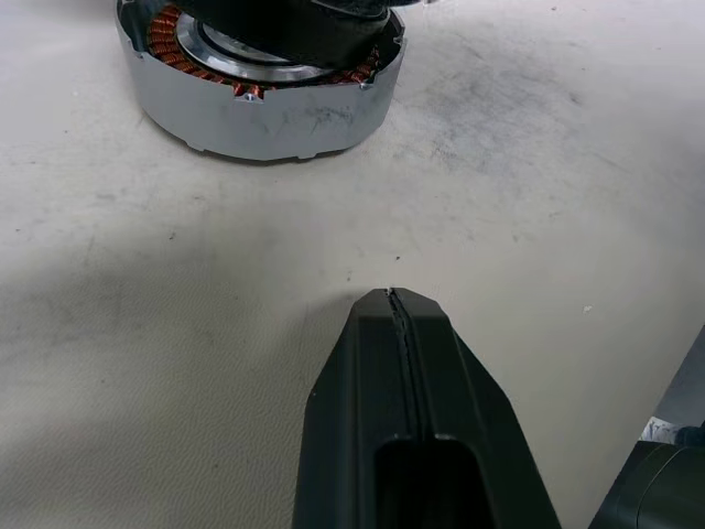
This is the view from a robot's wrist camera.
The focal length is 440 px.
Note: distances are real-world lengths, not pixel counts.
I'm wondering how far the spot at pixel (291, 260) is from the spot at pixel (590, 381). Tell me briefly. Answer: The distance is about 3.2 inches.
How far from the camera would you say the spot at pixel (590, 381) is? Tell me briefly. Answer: It's about 4.3 inches away.
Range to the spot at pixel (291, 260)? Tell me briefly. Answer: About 4.5 inches from the camera.
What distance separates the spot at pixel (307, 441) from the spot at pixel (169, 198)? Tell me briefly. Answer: They're about 3.2 inches apart.
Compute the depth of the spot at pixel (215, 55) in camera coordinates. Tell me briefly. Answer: About 5.0 inches from the camera.
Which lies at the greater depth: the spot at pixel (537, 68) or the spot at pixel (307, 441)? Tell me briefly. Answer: The spot at pixel (537, 68) is further away.
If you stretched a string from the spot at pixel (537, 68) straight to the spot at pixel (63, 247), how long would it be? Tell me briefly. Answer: Estimated: 8.0 inches.
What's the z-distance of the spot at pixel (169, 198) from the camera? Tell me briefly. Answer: About 4.7 inches.
